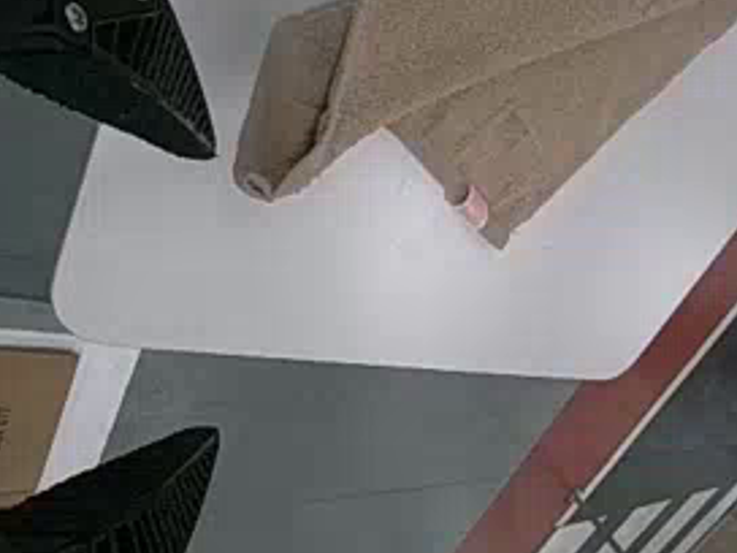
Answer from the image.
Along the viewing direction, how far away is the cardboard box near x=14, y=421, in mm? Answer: ~1263 mm.
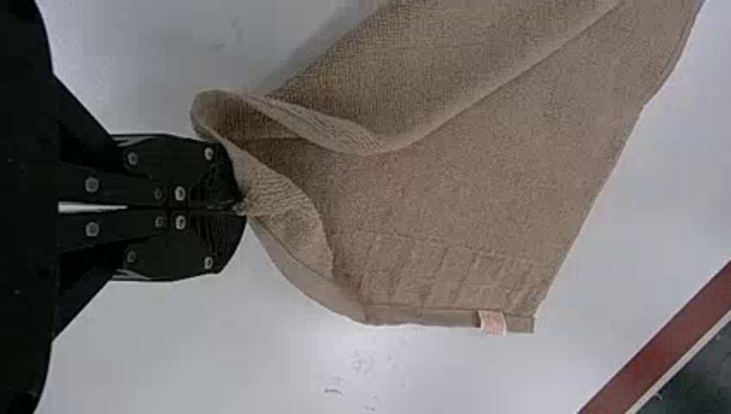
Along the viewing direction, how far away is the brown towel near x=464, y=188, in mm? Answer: ~288 mm.
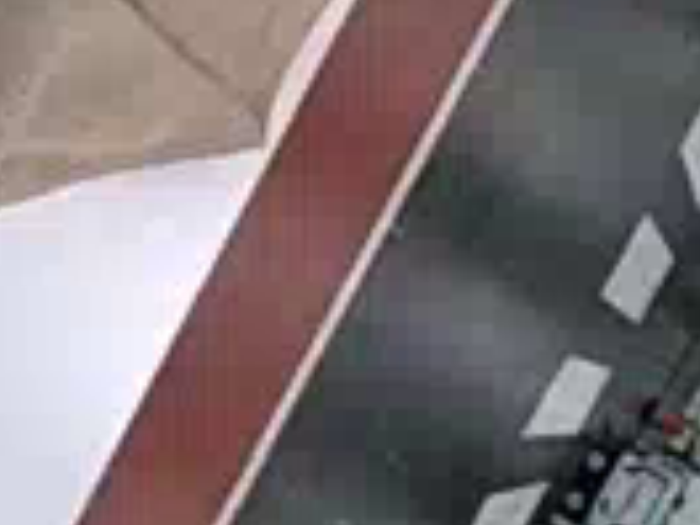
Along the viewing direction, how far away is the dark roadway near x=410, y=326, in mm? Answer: ~4011 mm.
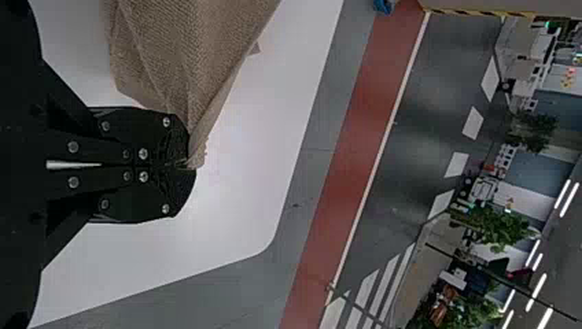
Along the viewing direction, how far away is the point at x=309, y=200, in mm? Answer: ~2220 mm.
